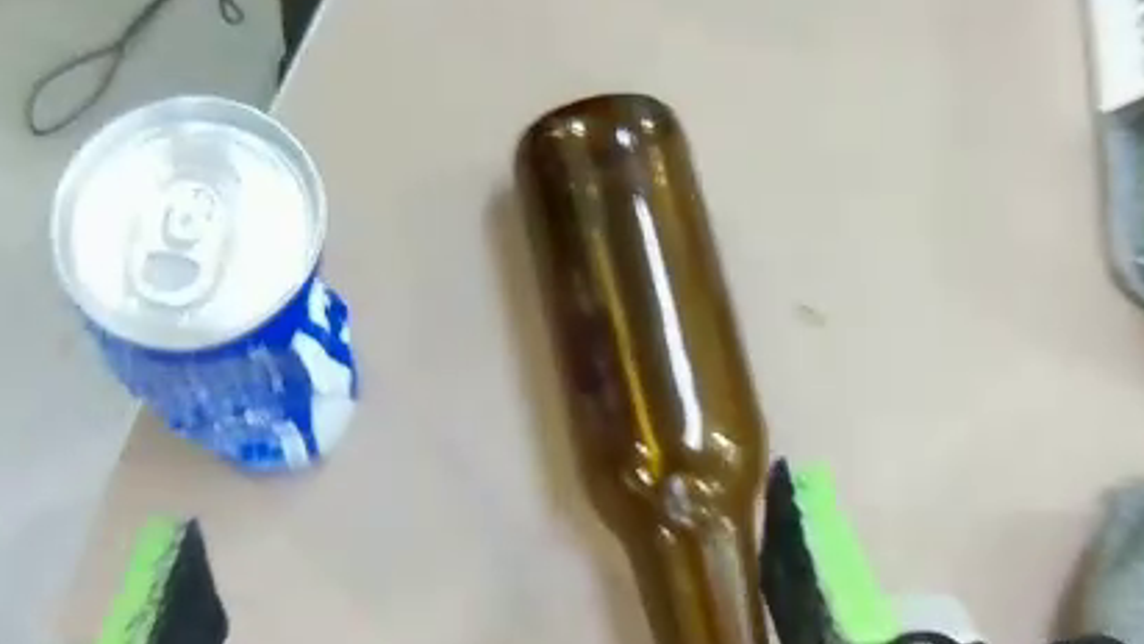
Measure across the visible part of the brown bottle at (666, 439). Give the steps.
Actual span ≈ 5.0 cm
Opposite edges: (582, 462), (759, 414)
Span in pixels = √((759 − 582)² + (462 − 414)²) = 183 px
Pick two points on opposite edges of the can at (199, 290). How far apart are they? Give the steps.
Actual span ≈ 4.3 cm
Opposite edges: (82, 313), (317, 267)
Span in pixels = √((317 − 82)² + (313 − 267)²) = 239 px
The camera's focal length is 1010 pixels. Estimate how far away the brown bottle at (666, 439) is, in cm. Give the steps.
Distance from the camera = focal length × actual span ÷ span in pixels = 1010 × 5.0 ÷ 183 = 27.6 cm
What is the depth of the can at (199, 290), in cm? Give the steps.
Distance from the camera = focal length × actual span ÷ span in pixels = 1010 × 4.3 ÷ 239 = 18.2 cm
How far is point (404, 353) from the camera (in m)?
0.30
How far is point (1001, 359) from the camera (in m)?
0.31
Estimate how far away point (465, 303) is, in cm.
31.0
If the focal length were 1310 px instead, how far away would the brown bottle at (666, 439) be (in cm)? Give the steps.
Distance from the camera = focal length × actual span ÷ span in pixels = 1310 × 5.0 ÷ 183 = 35.8 cm
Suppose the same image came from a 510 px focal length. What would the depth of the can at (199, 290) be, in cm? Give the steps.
Distance from the camera = focal length × actual span ÷ span in pixels = 510 × 4.3 ÷ 239 = 9.2 cm
